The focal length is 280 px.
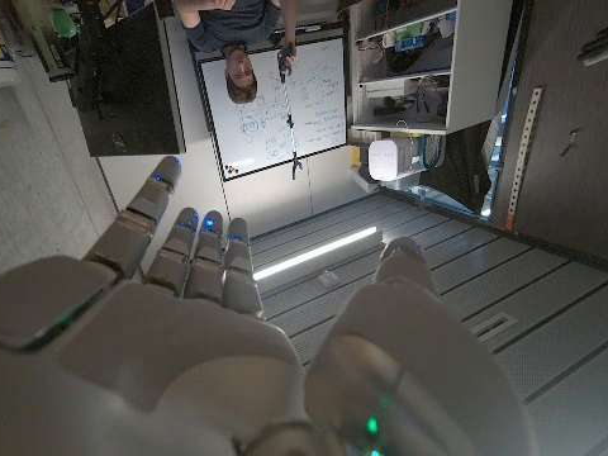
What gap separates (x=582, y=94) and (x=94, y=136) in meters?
2.392

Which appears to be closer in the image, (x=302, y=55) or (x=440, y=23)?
(x=440, y=23)

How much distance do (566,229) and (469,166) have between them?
678 mm

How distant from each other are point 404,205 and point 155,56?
2.638 meters

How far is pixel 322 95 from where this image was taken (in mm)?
2325

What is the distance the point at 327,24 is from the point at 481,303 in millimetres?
2023

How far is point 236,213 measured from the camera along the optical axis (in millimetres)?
2550

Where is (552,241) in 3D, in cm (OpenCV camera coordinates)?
(156.5, 8.4, 209.9)

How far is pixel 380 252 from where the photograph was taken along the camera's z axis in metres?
2.325

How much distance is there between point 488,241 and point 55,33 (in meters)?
2.689

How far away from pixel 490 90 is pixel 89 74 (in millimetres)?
2201

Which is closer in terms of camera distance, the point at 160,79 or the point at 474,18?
the point at 160,79

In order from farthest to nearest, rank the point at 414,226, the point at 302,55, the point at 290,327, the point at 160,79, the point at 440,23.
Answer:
the point at 414,226 > the point at 302,55 > the point at 440,23 > the point at 290,327 > the point at 160,79

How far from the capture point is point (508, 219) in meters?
2.287

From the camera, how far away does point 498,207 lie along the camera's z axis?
2314 millimetres

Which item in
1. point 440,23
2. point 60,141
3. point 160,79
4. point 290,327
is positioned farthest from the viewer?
point 440,23

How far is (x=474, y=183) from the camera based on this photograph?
7.839ft

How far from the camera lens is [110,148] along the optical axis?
96.6cm

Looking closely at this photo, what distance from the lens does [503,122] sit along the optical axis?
83.05 inches

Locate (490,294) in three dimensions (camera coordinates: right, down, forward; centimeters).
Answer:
(106.8, 36.5, 184.6)

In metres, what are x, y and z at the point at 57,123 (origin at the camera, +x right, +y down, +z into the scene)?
(-1.303, -0.513, 1.301)

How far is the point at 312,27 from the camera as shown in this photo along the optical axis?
2122mm
